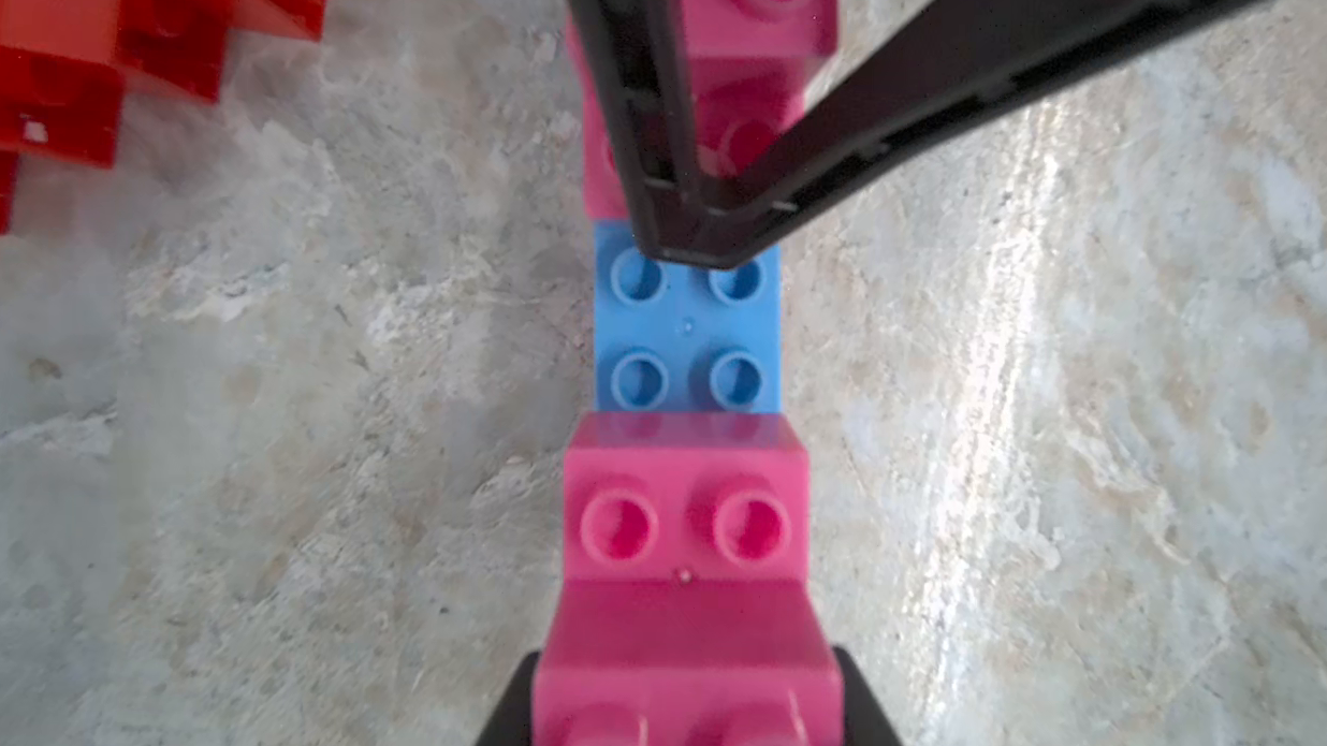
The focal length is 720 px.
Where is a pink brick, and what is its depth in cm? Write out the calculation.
Location: (690, 688)
Opposite edges: (534, 741), (842, 741)
Size in pixels = 842 − 534 = 308 px
True size ≈ 3.1 cm
Distance from the camera = focal length × true size ÷ size in pixels = 720 × 3.1 ÷ 308 = 7.2 cm
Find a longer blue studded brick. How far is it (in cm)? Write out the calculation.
Location: (683, 325)
Opposite edges: (595, 317), (779, 317)
Size in pixels = 779 − 595 = 184 px
True size ≈ 3.0 cm
Distance from the camera = focal length × true size ÷ size in pixels = 720 × 3.0 ÷ 184 = 11.7 cm
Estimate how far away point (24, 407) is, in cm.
15.2
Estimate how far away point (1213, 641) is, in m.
0.166
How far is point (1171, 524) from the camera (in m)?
0.165
